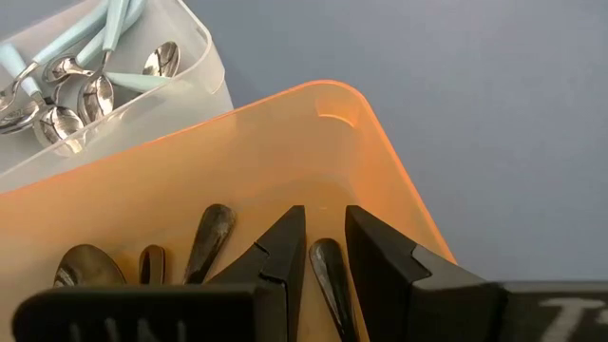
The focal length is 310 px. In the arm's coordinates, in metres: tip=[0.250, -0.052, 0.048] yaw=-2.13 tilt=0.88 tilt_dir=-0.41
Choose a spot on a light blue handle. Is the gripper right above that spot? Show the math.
Light blue handle: pixel (89, 24)
Where the gripper would land: (341, 250)
Offset right in the image ~ -0.207 m
Offset up in the image ~ 0.204 m
Image right, in the arm's axes = (cos(yaw), sin(yaw)) = (cos(-2.13), sin(-2.13)) = (-0.531, -0.848)
Image up, in the arm's axes = (-sin(yaw), cos(yaw)) = (0.848, -0.531)
Move = offset right * image right + offset up * image up = -0.207 * (-0.531, -0.848) + 0.204 * (0.848, -0.531) = (0.283, 0.067) m
Target = tip + move = (0.250, -0.052) + (0.283, 0.067) = (0.533, 0.015) m
Length of the move = sqrt(0.283**2 + 0.067**2) = 0.291 m
Lined up (within 0.02 m)? 0.291 >= 0.02, so no
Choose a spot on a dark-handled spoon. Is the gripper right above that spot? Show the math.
Dark-handled spoon: pixel (324, 252)
Where the gripper would land: (341, 250)
Offset right in the image ~ -0.008 m
Offset up in the image ~ 0.000 m
Image right, in the arm's axes = (cos(yaw), sin(yaw)) = (cos(-2.13), sin(-2.13)) = (-0.531, -0.848)
Image up, in the arm's axes = (-sin(yaw), cos(yaw)) = (0.848, -0.531)
Move = offset right * image right + offset up * image up = -0.008 * (-0.531, -0.848) + 0.000 * (0.848, -0.531) = (0.004, 0.007) m
Target = tip + move = (0.250, -0.052) + (0.004, 0.007) = (0.254, -0.045) m
Length of the move = sqrt(0.004**2 + 0.007**2) = 0.008 m
Lined up (within 0.02 m)? 0.008 < 0.02, so yes
